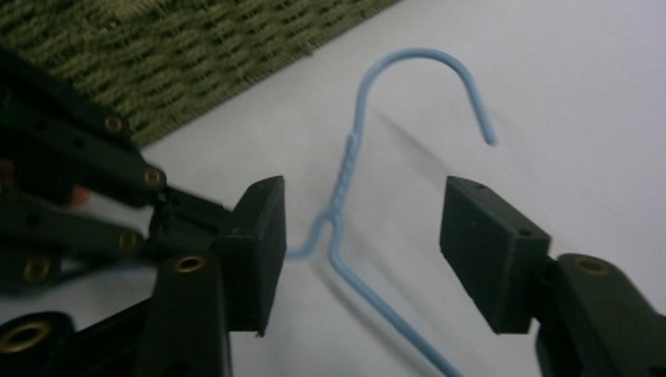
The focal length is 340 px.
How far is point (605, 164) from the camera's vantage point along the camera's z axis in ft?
0.555

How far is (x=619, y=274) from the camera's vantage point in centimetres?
6.3

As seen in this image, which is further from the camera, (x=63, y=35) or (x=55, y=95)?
(x=63, y=35)

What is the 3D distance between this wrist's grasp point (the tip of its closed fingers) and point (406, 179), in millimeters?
74

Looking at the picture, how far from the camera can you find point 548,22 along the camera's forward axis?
0.719 feet

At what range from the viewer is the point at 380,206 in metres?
0.174

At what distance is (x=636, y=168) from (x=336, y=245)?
0.152 meters

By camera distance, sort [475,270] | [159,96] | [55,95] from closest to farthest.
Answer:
[475,270] → [55,95] → [159,96]

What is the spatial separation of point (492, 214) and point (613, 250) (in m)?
0.116

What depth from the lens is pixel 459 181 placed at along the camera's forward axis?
9.6 centimetres

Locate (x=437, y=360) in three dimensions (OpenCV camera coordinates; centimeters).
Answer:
(4.3, 7.0, 13.8)

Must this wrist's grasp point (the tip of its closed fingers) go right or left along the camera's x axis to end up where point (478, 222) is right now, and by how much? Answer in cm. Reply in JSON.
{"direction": "right", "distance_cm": 2.6}

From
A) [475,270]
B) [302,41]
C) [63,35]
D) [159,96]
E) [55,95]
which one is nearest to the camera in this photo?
[475,270]

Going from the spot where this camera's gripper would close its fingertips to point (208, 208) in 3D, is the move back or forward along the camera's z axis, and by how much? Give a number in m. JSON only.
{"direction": "forward", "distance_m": 0.019}

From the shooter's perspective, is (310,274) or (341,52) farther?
(341,52)

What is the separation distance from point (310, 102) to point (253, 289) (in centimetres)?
16.1

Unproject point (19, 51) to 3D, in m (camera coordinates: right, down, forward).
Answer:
(-0.139, -0.061, 0.152)

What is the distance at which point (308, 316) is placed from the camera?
0.154 meters

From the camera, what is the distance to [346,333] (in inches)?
5.83

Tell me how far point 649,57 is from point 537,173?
0.107 metres

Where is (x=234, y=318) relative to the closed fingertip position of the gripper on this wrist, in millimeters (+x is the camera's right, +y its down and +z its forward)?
(-30, 21, -39)

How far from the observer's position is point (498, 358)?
136 mm

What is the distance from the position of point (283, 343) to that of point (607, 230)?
155mm

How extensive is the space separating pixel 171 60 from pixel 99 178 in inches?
3.92

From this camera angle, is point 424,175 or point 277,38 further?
point 277,38

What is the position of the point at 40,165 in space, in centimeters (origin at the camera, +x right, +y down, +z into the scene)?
(-9.4, -0.7, 10.8)

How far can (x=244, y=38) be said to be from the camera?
0.202m
